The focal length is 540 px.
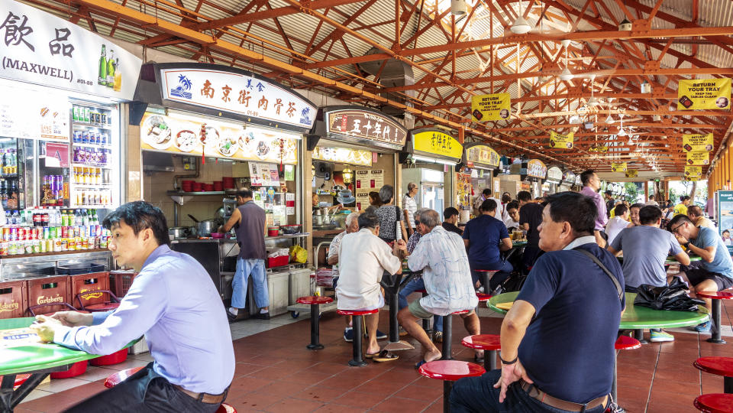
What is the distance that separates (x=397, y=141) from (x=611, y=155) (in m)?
28.4

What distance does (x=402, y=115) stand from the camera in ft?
41.9

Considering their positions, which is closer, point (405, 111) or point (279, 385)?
point (279, 385)

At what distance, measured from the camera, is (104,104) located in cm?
600

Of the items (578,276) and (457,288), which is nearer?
(578,276)

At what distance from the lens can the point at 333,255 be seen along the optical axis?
19.4ft

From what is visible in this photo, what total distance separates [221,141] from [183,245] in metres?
1.70

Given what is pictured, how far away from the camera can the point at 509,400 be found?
234cm

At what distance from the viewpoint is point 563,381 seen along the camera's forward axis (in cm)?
216

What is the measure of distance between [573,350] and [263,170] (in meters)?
6.87

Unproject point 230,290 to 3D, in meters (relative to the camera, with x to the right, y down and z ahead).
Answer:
(-1.93, 1.19, 7.63)

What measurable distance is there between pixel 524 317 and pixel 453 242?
2817 millimetres

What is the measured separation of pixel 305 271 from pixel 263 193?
4.65 feet

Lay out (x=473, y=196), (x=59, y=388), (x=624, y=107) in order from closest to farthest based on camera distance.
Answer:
(x=59, y=388) < (x=473, y=196) < (x=624, y=107)

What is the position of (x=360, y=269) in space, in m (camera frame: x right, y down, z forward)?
(-0.05, 0.60, 5.10)

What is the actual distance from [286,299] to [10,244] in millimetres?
3763

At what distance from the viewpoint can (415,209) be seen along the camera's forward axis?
10.9 metres

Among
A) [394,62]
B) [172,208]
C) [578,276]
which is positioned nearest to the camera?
[578,276]

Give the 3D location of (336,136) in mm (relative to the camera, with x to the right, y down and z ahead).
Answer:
(-521, -1207, 9258)

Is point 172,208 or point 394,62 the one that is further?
point 394,62

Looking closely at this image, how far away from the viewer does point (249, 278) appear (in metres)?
7.58

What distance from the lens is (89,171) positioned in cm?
596

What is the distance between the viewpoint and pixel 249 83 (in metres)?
7.38
